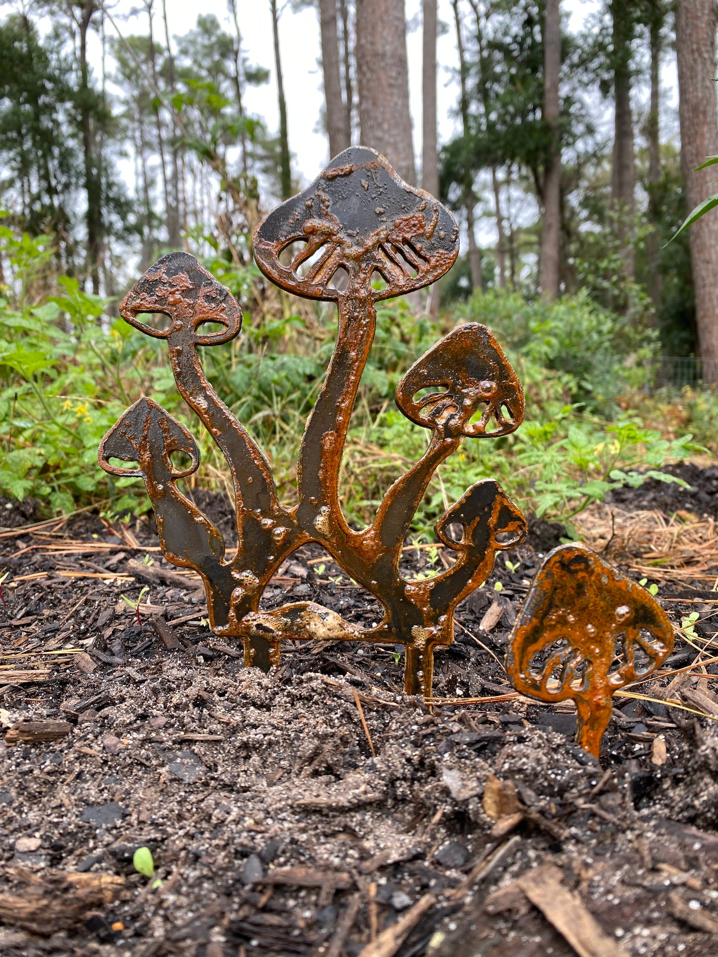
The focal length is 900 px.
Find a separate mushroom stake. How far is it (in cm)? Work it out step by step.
Pixel: (585, 636)
Endpoints: (581, 746), (589, 549)
Apparent span = √((589 − 581)² + (746 − 549)²) = 197 px
True span ≈ 7.5 cm
Distance = focal length × true span ÷ apparent span = 900 × 7.5 ÷ 197 = 34.3 cm
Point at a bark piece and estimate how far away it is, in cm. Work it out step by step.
Pixel: (307, 878)
Endpoints: (264, 876), (352, 881)
Apparent span = √((352 − 264)² + (881 − 876)²) = 88 px
True span ≈ 2.9 cm
Distance = focal length × true span ÷ apparent span = 900 × 2.9 ÷ 88 = 29.7 cm
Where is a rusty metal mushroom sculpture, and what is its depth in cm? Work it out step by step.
Pixel: (268, 529)
Endpoints: (326, 636), (345, 150)
Apparent span = √((345 − 326)² + (636 − 150)²) = 486 px
True span ≈ 21.5 cm
Distance = focal length × true span ÷ apparent span = 900 × 21.5 ÷ 486 = 39.8 cm
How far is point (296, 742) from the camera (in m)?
0.365
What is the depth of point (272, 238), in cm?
38.0
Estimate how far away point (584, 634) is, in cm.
33.9
